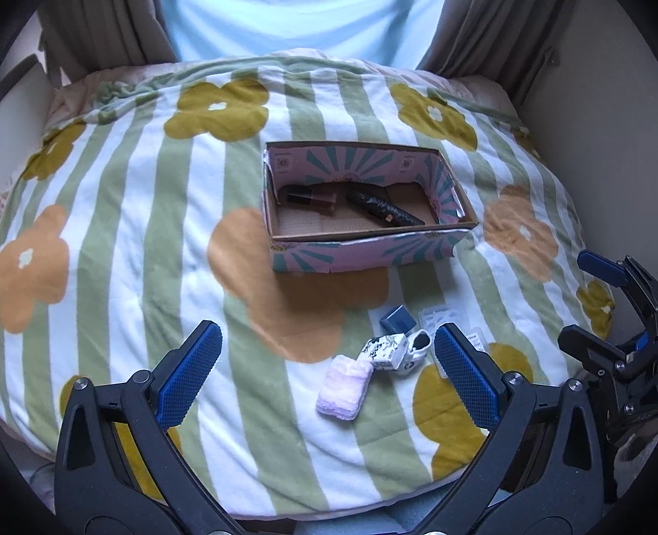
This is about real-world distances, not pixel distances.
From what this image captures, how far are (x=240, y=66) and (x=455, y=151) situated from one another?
2.004 ft

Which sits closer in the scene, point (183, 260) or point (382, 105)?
point (183, 260)

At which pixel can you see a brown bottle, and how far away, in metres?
(311,198), 0.415 metres

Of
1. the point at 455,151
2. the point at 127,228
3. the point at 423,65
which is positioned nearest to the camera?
the point at 127,228

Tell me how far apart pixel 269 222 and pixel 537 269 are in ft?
1.885

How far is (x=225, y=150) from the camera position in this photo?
427 millimetres

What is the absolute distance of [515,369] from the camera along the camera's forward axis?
0.322 meters

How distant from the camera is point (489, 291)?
1.352 ft

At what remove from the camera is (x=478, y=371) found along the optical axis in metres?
0.070

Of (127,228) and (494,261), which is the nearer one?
(127,228)

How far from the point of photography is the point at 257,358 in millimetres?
302

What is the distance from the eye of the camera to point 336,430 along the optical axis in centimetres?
26.4

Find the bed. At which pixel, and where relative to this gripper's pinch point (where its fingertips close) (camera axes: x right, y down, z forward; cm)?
[123,231], offset (-35.1, -8.0, 20.2)

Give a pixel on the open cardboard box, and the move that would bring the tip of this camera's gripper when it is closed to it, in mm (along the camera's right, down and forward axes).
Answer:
(362, 247), offset (44, -48, 195)

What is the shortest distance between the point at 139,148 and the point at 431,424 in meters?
0.720

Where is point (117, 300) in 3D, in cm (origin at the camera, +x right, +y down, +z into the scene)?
(-32.1, 6.6, 28.6)

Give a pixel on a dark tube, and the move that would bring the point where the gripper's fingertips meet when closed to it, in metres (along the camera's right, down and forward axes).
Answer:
[385,206], offset (0.097, -0.123, 0.295)

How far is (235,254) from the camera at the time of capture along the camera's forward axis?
366mm

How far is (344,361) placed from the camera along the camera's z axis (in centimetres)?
29.7

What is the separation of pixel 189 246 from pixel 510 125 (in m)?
1.094

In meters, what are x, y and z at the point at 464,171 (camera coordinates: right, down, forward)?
(0.313, -0.197, 0.505)
